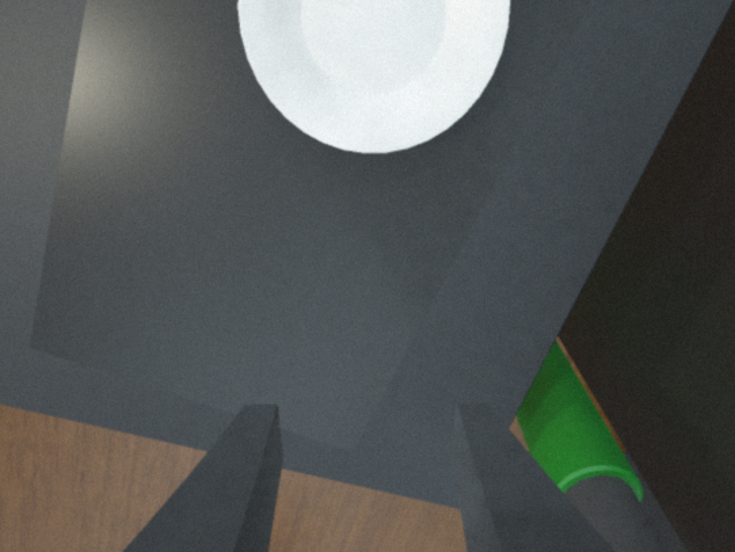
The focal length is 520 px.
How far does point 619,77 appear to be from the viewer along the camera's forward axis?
370 mm

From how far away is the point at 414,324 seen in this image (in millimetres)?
457

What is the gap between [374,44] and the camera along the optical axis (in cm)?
35.8

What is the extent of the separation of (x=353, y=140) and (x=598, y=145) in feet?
0.601

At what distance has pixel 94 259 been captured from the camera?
43.4 centimetres

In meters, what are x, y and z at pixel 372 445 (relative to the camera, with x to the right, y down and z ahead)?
(0.005, 0.166, 0.516)

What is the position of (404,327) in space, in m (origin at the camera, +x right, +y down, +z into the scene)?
(0.033, 0.045, 0.458)

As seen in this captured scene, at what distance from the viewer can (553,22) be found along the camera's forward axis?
0.355 metres

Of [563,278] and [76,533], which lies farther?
[76,533]

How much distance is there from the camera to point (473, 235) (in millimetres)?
421

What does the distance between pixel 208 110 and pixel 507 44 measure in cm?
21.8

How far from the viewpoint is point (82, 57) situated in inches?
14.47

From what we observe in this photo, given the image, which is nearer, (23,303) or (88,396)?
(23,303)

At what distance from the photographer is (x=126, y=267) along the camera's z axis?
1.432ft

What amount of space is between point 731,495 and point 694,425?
93 millimetres

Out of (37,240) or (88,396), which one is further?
(88,396)

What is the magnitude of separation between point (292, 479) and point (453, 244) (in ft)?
5.138
